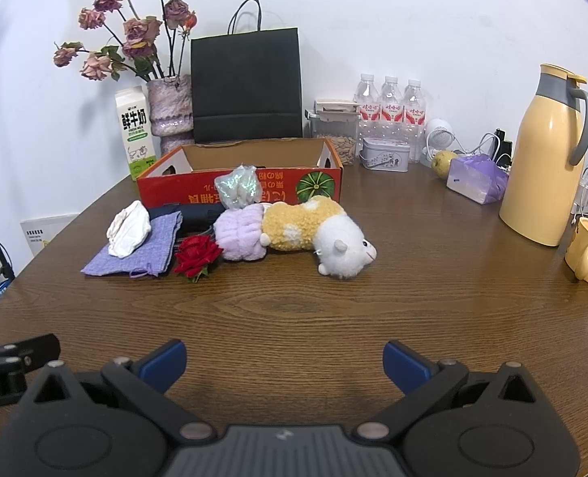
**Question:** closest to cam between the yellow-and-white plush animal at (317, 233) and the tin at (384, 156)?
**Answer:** The yellow-and-white plush animal.

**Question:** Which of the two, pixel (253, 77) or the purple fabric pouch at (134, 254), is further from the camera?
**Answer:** Pixel (253, 77).

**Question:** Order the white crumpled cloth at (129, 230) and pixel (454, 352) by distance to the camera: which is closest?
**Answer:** Pixel (454, 352).

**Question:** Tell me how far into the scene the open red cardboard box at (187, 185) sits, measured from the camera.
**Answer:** 44.3 centimetres.

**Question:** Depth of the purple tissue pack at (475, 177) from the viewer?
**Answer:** 51.7 centimetres.

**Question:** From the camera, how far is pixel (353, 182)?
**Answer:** 59.2 centimetres.

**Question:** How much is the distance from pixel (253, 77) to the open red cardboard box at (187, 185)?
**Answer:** 32.7 centimetres.

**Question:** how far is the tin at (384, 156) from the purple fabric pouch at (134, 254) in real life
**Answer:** 54.9 centimetres.

